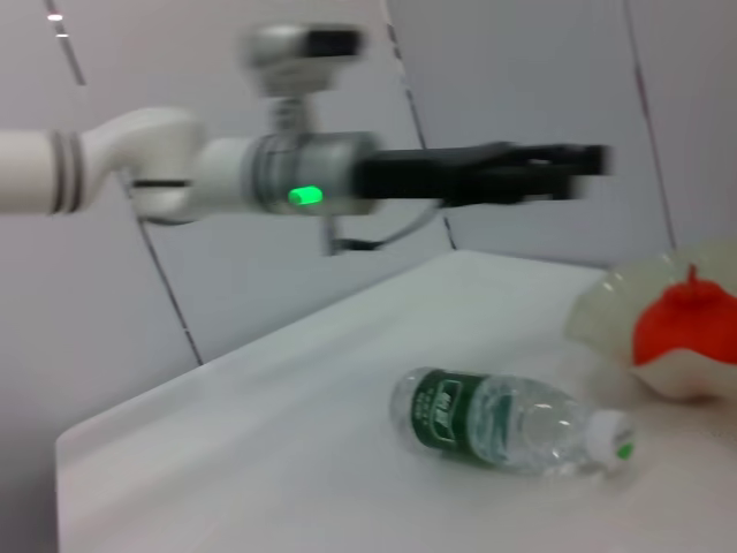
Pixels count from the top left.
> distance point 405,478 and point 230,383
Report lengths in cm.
37.4
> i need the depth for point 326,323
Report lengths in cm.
93.1
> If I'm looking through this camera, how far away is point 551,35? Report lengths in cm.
72.5
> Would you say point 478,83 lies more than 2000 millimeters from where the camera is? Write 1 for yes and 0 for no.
0
